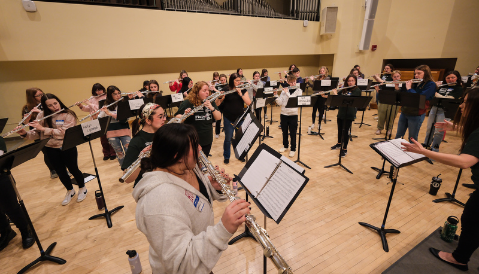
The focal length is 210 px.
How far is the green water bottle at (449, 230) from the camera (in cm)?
215.2
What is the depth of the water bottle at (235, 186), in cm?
259.0
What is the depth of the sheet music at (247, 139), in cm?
208.2
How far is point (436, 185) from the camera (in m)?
3.00
